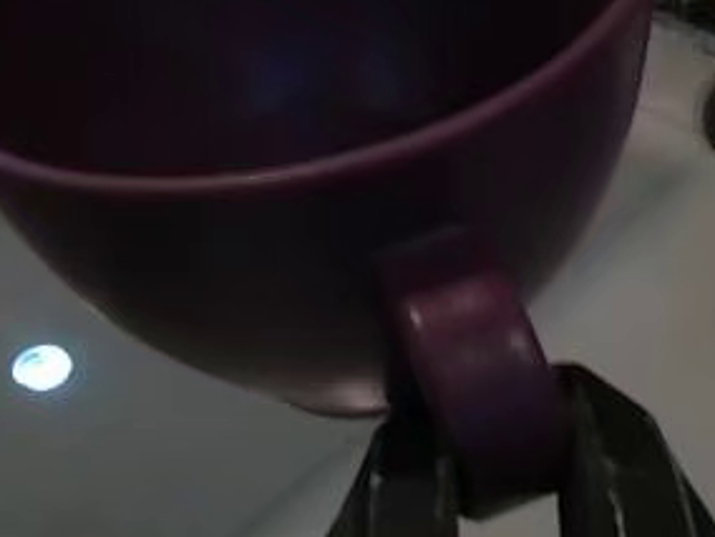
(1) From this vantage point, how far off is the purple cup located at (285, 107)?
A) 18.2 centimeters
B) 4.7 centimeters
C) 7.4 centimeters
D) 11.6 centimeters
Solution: A
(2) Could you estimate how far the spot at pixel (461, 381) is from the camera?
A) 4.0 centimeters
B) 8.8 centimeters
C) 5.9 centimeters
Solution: B
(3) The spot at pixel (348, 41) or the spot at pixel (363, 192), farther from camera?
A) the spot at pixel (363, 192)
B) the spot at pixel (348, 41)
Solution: B
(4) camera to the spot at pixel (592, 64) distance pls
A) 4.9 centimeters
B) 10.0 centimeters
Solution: B
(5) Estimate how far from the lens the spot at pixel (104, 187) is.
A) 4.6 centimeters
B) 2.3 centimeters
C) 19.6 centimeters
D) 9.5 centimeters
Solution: D
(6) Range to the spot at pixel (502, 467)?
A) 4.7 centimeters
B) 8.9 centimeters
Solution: B
